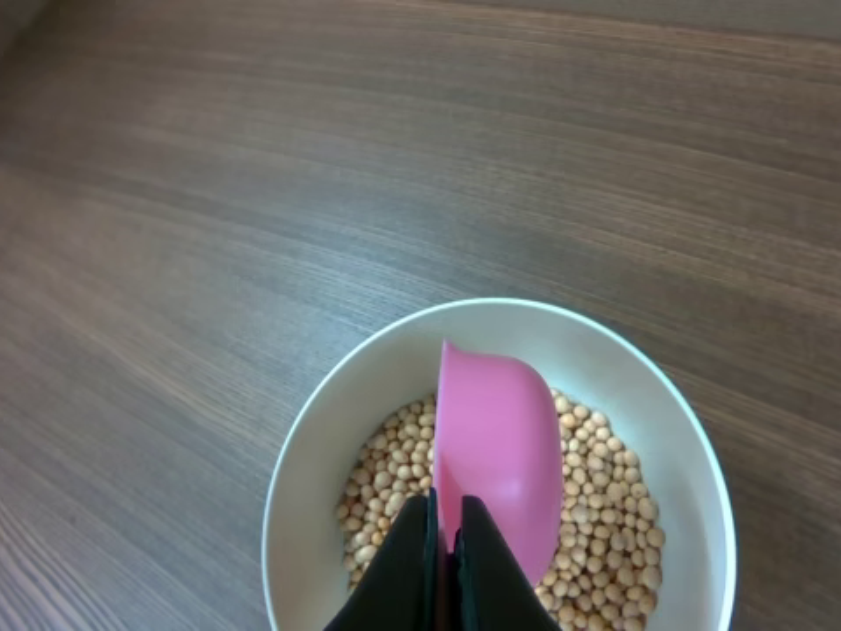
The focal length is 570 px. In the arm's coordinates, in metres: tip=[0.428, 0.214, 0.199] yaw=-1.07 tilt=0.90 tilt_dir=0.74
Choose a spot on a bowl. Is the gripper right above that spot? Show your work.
Bowl: pixel (586, 360)
Where the gripper would land: (554, 557)
Error right in the picture ≈ 0.021 m
Error up in the picture ≈ 0.072 m
Picture right, in the arm's axes = (cos(yaw), sin(yaw)) = (cos(-1.07), sin(-1.07)) = (0.480, -0.877)
Picture up, in the arm's axes = (-sin(yaw), cos(yaw)) = (0.877, 0.480)
Move = error right × picture right + error up × picture up = 0.021 × (0.480, -0.877) + 0.072 × (0.877, 0.480) = (0.073, 0.016) m
Goal = tip + move = (0.428, 0.214) + (0.073, 0.016) = (0.501, 0.230) m
Length of the move = √(0.073² + 0.016²) = 0.075 m
Lined up (within 0.02 m)? 0.075 ≥ 0.02, so no
